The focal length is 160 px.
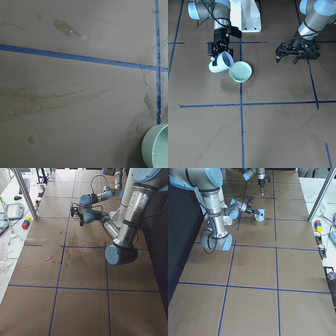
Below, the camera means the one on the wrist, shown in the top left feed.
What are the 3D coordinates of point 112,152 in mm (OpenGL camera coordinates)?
(54, -131, -311)

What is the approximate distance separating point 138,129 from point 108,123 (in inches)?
2.78

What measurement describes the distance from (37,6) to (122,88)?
224 millimetres

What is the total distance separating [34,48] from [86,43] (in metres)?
0.098

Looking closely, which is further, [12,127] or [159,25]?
[159,25]

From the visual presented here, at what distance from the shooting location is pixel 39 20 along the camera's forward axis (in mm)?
291

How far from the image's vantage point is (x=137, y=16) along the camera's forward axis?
14.36 inches

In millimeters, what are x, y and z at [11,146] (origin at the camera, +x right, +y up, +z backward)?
(-116, -99, -256)

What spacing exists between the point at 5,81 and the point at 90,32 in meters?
0.183

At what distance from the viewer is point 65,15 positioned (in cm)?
30.9

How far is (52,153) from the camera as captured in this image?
0.903ft

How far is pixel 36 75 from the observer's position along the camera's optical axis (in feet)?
0.919

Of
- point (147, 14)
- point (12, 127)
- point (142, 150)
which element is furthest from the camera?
point (147, 14)

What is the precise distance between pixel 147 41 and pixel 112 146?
0.777 feet

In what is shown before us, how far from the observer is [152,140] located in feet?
0.989

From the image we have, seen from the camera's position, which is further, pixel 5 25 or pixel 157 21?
pixel 157 21

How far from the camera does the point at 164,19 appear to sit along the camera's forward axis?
15.36 inches

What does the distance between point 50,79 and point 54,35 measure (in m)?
0.082

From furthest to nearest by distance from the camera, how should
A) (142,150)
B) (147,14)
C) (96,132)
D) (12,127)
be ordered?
1. (147,14)
2. (142,150)
3. (96,132)
4. (12,127)

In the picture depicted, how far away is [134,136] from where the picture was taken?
1.085 ft

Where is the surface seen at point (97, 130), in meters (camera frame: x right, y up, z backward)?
(0.025, -0.088, -0.306)

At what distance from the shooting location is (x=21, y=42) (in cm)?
27.7
